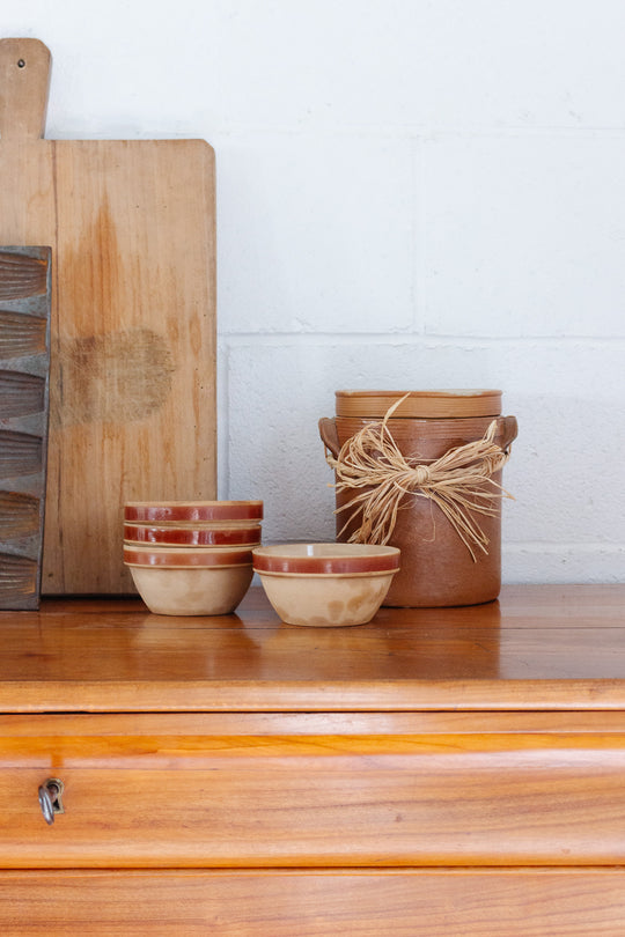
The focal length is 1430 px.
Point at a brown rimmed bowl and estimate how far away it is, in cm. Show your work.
Pixel: (326, 581)
Edge pixels: (260, 581), (391, 581)
Apparent size = 391 - 260 = 131 px
Physical size ≈ 11.1 cm
Depth = focal length · physical size / apparent size = 1430 · 11.1 / 131 = 121.2 cm
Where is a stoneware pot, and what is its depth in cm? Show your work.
Pixel: (419, 515)
Edge pixels: (410, 392), (454, 603)
Apparent size = √((454 - 410)² + (603 - 392)²) = 216 px
Physical size ≈ 19.8 cm
Depth = focal length · physical size / apparent size = 1430 · 19.8 / 216 = 131.1 cm
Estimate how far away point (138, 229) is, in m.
1.406
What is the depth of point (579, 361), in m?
1.500
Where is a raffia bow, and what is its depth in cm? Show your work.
Pixel: (418, 480)
Edge pixels: (337, 476), (510, 496)
Apparent size = √((510 - 337)² + (496 - 476)²) = 174 px
Physical size ≈ 15.9 cm
Depth = focal length · physical size / apparent size = 1430 · 15.9 / 174 = 130.7 cm
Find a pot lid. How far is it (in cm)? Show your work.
Pixel: (419, 403)
Edge pixels: (337, 403), (500, 403)
Apparent size = 500 - 337 = 163 px
Physical size ≈ 15.0 cm
Depth = focal length · physical size / apparent size = 1430 · 15.0 / 163 = 131.6 cm
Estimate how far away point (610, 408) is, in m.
1.504
